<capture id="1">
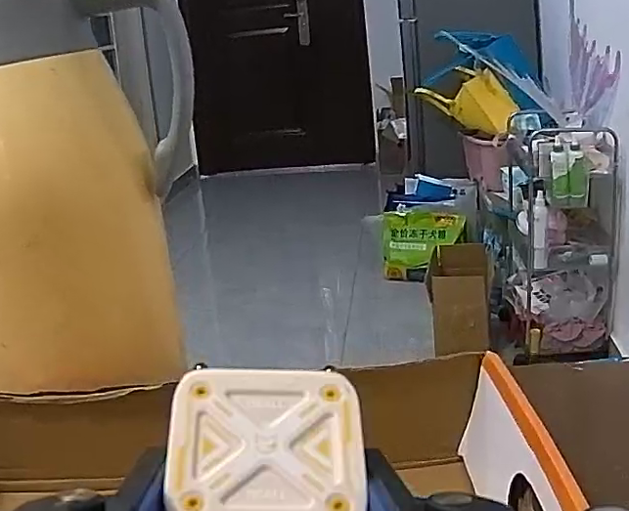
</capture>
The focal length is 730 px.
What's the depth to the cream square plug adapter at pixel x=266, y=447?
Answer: 12.9 centimetres.
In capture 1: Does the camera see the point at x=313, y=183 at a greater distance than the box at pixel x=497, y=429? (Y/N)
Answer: Y.
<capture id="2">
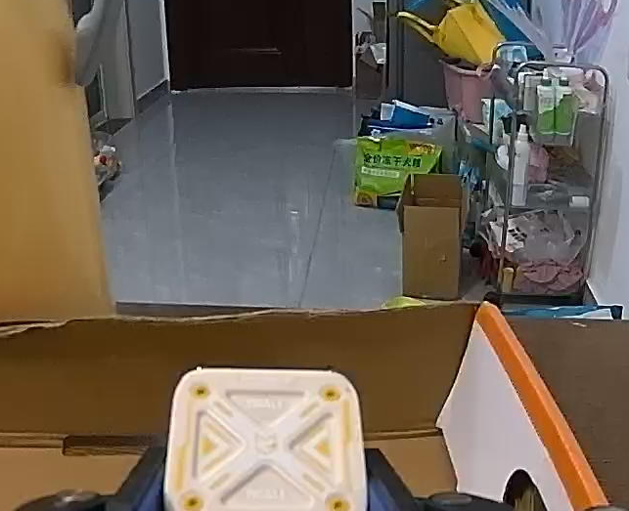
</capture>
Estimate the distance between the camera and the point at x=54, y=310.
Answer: 34.4 centimetres.
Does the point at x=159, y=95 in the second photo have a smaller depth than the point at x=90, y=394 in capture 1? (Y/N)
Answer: N.
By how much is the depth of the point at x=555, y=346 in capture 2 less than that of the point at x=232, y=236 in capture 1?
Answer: 321.7 centimetres.
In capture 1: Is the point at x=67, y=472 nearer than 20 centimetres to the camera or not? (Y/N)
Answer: N.
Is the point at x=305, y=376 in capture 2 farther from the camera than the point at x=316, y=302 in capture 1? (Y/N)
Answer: N.
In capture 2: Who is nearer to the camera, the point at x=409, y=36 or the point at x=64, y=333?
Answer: The point at x=64, y=333.
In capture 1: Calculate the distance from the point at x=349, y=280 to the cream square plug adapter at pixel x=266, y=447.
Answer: 282.7 centimetres.
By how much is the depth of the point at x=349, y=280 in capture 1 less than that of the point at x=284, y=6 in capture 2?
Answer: 133.3 centimetres.
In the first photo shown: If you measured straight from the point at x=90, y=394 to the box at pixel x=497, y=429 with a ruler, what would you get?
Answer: 22.2 centimetres.
